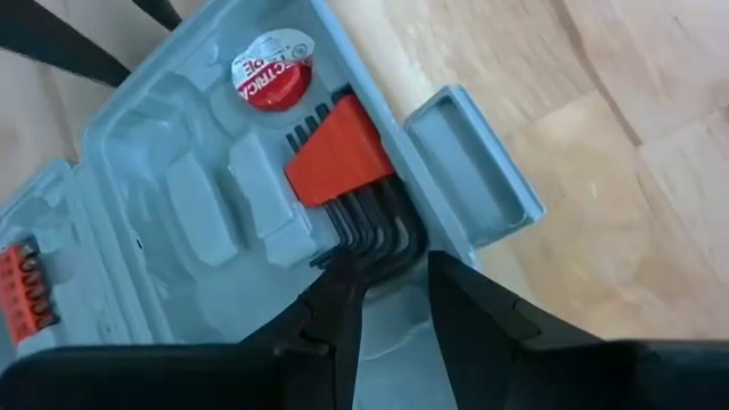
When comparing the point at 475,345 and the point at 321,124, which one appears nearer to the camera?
the point at 475,345

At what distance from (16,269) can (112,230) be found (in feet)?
0.242

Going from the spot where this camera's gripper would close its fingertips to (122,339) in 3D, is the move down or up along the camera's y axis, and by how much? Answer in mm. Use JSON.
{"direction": "down", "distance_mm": 35}

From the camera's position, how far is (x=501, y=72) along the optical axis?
122mm

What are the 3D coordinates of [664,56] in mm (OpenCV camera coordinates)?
(87, -43, 106)

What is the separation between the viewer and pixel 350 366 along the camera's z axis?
77 millimetres

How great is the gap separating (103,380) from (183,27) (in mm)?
140

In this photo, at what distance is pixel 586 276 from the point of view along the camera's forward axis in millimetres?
112

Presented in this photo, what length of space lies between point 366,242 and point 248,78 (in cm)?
7.7

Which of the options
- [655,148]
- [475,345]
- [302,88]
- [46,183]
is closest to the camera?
[475,345]

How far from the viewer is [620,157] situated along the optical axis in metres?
0.110

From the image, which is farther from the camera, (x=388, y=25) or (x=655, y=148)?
(x=388, y=25)

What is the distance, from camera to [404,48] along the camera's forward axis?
135mm

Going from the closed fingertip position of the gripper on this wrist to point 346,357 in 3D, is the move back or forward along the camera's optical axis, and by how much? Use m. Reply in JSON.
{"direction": "back", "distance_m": 0.039}

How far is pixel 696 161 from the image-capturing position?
0.103 meters

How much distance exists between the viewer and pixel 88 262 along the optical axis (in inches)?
6.39

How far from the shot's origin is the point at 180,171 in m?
0.152

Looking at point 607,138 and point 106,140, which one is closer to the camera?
point 607,138

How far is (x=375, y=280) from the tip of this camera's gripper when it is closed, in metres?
0.016

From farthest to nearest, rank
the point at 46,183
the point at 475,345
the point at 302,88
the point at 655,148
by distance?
the point at 46,183 → the point at 302,88 → the point at 655,148 → the point at 475,345

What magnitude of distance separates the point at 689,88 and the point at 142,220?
0.200 metres

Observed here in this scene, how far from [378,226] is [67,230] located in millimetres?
157

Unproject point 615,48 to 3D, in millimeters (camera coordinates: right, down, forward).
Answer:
(76, -48, 111)

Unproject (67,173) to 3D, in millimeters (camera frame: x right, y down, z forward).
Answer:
(-132, -14, 162)

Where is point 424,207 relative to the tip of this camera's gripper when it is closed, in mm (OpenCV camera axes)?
(7, -18, 0)

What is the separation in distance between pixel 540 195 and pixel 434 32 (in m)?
0.068

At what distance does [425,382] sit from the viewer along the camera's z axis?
0.121 metres
